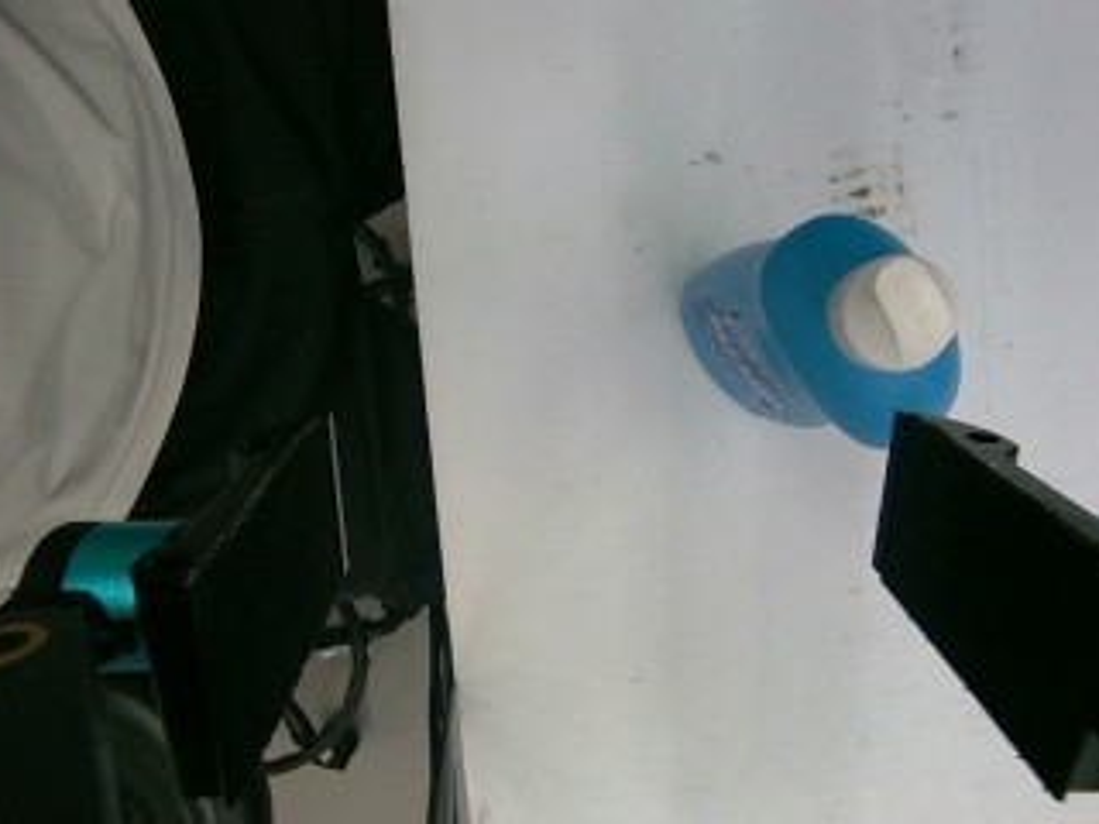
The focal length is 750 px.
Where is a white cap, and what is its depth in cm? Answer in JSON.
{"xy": [894, 314], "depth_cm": 20.3}
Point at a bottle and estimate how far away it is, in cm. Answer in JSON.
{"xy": [819, 310], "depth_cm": 22.8}
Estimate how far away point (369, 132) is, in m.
0.455
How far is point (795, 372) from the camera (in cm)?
24.6
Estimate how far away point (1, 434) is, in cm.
30.7
